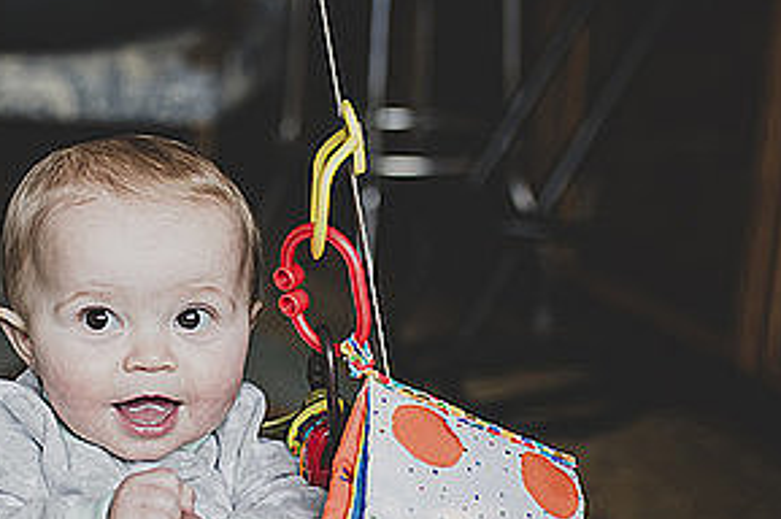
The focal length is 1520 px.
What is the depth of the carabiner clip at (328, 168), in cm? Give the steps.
Endpoints: (347, 101), (315, 258)
True span ≈ 9.1 cm
Span in pixels = √((347 - 315)² + (258 - 101)²) = 160 px
Distance from the camera = focal length · true span / span in pixels = 1520 · 9.1 / 160 = 86.5 cm
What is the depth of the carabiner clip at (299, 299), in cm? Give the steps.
Endpoints: (310, 224), (310, 348)
True span ≈ 7.6 cm
Span in pixels = 348 - 224 = 124 px
Distance from the camera = focal length · true span / span in pixels = 1520 · 7.6 / 124 = 93.2 cm
